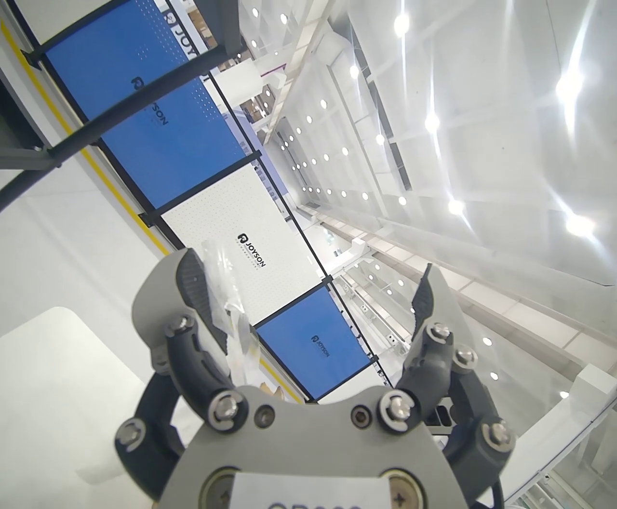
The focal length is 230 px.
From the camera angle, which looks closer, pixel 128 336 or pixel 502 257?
pixel 128 336

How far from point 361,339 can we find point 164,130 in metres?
3.021

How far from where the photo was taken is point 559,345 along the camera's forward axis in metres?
5.699

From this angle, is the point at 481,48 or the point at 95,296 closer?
the point at 95,296

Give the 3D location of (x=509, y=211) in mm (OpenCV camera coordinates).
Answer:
(6043, -1339, 6937)

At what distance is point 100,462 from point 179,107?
231.8 cm

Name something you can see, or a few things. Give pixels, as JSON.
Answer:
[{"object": "bag", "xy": [226, 298]}]

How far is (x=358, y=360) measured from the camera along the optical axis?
3.017m

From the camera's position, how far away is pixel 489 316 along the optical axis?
814.5 centimetres

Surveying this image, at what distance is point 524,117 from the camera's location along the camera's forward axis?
5.393 m

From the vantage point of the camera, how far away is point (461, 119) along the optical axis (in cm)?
686.4

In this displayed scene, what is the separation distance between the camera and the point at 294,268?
2.469 meters

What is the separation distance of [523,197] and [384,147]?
5.725m

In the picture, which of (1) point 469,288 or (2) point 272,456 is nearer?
(2) point 272,456

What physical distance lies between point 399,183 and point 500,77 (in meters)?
5.412

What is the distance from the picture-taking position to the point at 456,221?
8.920m

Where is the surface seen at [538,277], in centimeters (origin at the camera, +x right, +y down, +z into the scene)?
(705.3, 73.9, 691.0)

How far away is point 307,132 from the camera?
1501.7 centimetres
